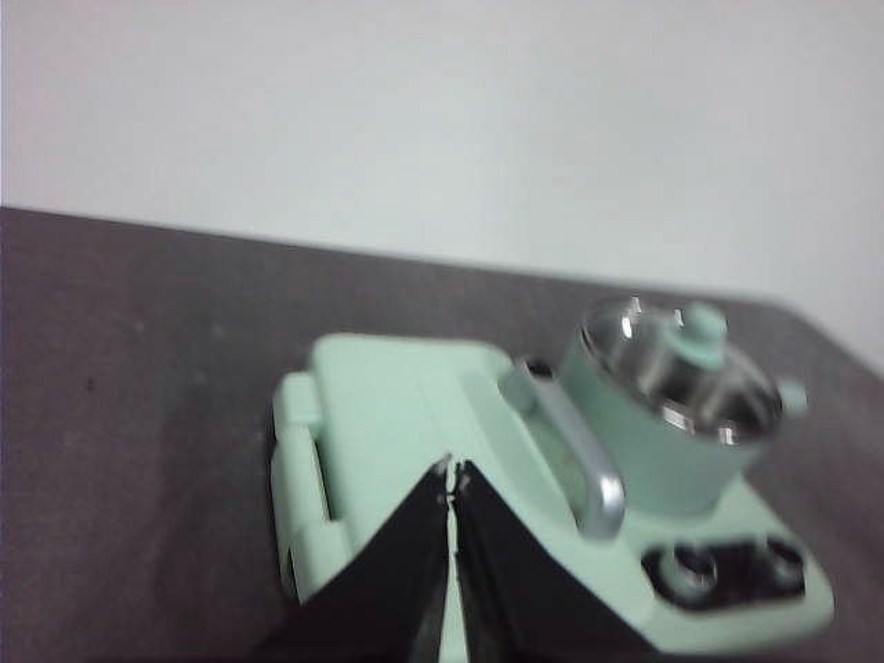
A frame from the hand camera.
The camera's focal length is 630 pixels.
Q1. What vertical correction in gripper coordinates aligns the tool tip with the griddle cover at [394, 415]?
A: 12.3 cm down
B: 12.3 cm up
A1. A

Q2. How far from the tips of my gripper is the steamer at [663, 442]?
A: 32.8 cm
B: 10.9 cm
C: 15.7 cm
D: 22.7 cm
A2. A

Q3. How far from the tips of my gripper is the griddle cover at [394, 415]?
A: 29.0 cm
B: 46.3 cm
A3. A

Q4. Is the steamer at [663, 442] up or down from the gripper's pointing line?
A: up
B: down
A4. B

